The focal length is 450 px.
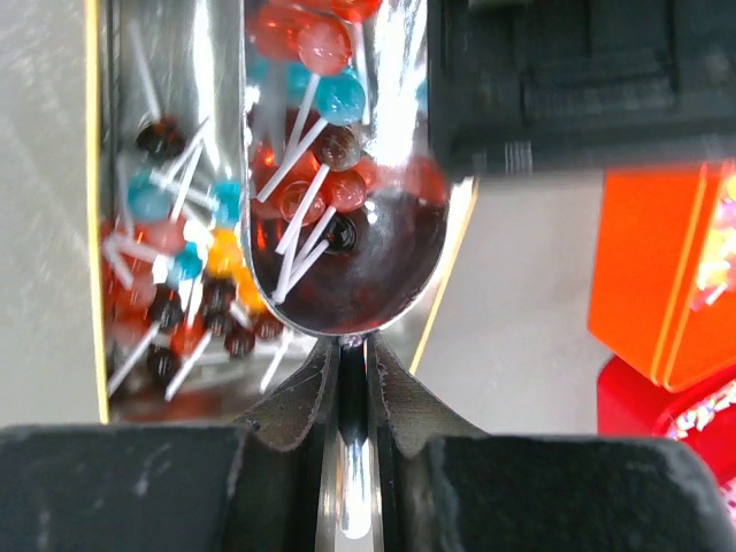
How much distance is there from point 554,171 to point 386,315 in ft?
0.232

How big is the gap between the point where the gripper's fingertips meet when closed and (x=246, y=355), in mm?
85

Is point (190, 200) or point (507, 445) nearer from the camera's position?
point (507, 445)

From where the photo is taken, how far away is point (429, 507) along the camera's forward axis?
3.1 centimetres

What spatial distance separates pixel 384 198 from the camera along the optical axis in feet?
0.413

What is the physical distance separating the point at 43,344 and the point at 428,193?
6.45 inches

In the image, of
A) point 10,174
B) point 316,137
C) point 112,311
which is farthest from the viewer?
point 112,311

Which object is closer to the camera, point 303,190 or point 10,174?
point 303,190

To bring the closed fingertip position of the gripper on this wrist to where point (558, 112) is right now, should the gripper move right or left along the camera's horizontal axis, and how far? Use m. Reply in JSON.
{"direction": "right", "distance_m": 0.031}

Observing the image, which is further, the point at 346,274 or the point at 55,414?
the point at 55,414

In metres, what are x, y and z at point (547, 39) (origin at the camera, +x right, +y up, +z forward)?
(0.026, 0.035, 0.065)

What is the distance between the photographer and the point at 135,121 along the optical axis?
0.152m

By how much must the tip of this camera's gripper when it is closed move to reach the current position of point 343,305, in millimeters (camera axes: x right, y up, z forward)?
(-3, 13, -21)

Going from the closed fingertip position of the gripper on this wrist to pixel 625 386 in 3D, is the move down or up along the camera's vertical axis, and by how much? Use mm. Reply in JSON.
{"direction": "down", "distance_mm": 59}

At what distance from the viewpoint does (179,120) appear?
0.157 meters

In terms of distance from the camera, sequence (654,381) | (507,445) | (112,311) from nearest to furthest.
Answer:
1. (507,445)
2. (112,311)
3. (654,381)

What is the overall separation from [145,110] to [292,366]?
132mm

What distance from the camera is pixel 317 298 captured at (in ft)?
0.418

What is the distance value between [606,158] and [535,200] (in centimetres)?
18.4

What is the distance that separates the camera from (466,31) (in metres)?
0.068

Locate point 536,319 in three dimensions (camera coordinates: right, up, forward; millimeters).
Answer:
(107, -25, 285)

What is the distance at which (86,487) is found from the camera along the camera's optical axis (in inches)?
1.23

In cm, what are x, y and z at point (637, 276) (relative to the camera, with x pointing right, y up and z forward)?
(15.2, 0.2, 25.1)

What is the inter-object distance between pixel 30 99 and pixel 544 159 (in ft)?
0.509

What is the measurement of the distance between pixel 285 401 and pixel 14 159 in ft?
0.427

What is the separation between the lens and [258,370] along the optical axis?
0.222 metres

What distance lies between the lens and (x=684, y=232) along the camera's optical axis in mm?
213
